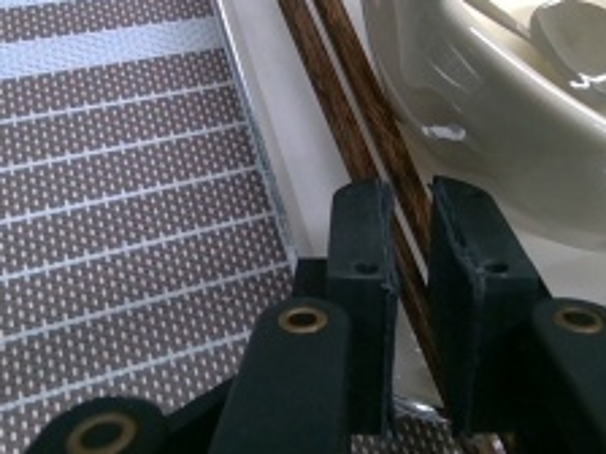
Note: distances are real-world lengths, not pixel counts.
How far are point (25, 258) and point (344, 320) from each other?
0.275ft

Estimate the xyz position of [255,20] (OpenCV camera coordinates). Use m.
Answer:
(-0.013, -0.057, 0.161)

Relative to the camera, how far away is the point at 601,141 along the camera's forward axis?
0.076 metres

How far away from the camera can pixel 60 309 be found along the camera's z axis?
0.405ft

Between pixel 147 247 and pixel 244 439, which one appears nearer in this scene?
pixel 244 439

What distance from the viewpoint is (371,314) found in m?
0.077

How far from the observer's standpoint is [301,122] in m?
0.149

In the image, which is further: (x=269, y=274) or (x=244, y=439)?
(x=269, y=274)

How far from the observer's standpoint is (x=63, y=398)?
0.383 ft

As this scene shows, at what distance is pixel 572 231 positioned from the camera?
108 millimetres

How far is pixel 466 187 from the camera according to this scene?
0.312 ft

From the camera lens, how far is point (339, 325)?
7.1 cm

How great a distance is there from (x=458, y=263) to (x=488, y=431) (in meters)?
0.024

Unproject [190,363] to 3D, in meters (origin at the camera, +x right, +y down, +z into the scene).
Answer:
(-0.022, 0.027, 0.122)

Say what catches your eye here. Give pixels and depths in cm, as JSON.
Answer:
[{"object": "chopsticks", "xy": [328, 87], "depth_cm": 12.5}]

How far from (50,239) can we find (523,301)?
3.91 inches

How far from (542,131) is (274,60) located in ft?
0.296
